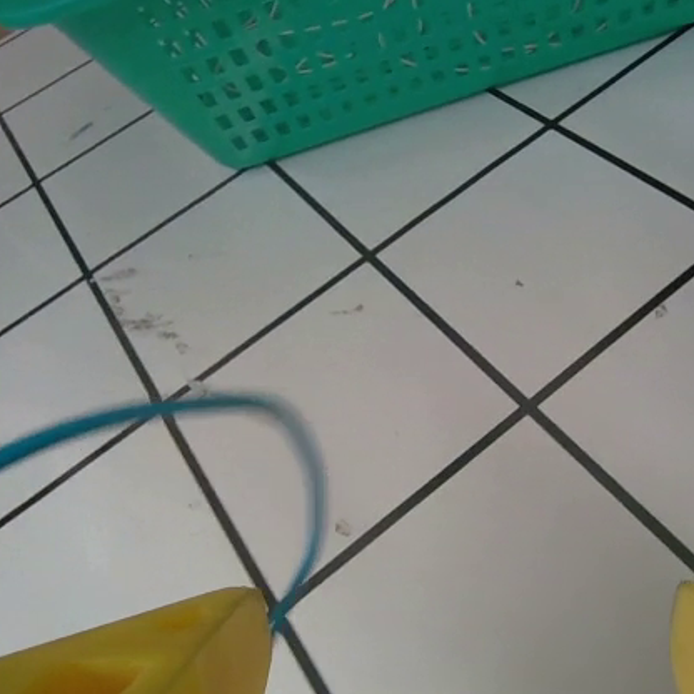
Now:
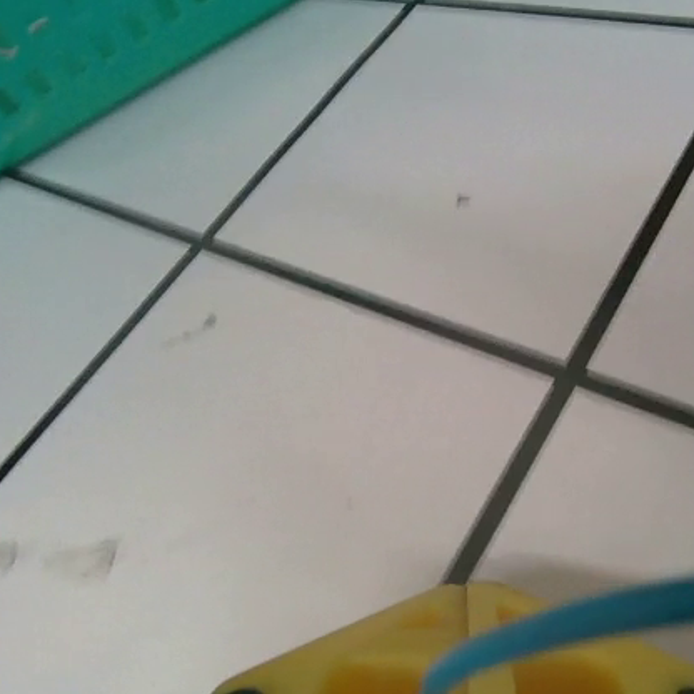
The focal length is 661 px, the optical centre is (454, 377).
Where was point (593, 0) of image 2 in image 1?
[656, 169]
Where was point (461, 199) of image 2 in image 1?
[518, 283]
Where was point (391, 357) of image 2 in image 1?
[444, 364]
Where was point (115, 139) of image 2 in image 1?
[338, 161]
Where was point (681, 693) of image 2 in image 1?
on the gripper
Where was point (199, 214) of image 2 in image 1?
[371, 236]
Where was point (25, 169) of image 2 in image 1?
[280, 164]
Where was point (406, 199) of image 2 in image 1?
[489, 271]
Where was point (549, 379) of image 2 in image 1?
[516, 405]
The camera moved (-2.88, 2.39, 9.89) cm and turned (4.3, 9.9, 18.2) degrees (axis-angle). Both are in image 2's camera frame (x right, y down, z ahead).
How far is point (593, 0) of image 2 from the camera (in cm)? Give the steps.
Same point in image 1: (656, 169)
Lens distortion: small
Corrected for the turn = (656, 169) rotated by (-4.3, -9.9, -18.2) degrees = (472, 194)
Shift in y = 194 − 0 = 194 px
Pixels from centre = 194 − 377 = -183 px
Depth = (focal length × move down − pixels from centre × move ahead) ÷ shift = (661 × 2.39 − (-183) × 9.89) ÷ 194 = (1579.79 − (-1809.87)) ÷ 194 = 3389.66 ÷ 194 = 17.5 cm
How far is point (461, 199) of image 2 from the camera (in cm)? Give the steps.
Same point in image 1: (518, 283)
Lens distortion: small
Corrected for the turn = (518, 283) rotated by (-4.3, -9.9, -18.2) degrees = (381, 335)
Shift in y = 335 − 199 = 136 px
Pixels from centre = 335 − 377 = -42 px
Depth = (focal length × move down − pixels from centre × move ahead) ÷ shift = (661 × 2.39 − (-42) × 9.89) ÷ 136 = (1579.79 − (-415.38)) ÷ 136 = 1995.17 ÷ 136 = 14.7 cm
